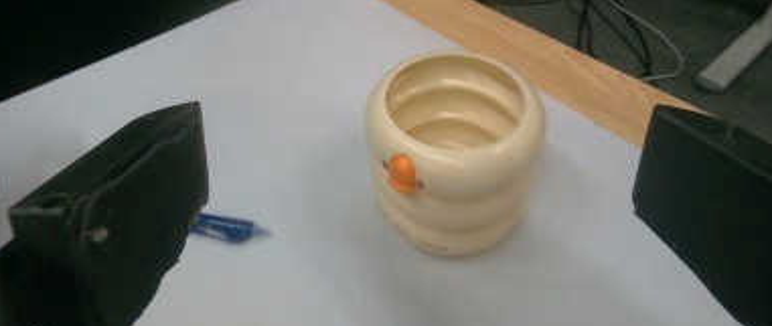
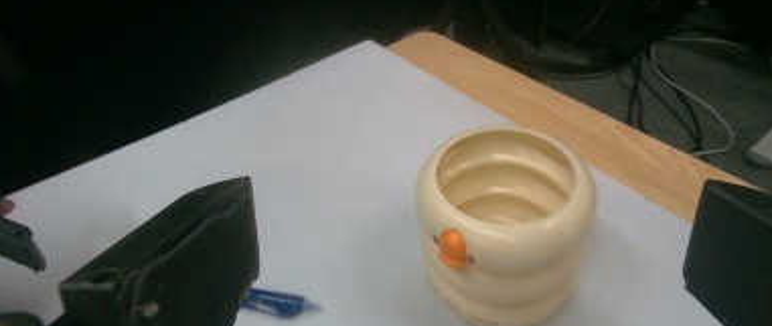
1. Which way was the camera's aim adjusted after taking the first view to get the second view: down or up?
up
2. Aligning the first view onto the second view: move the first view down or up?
down
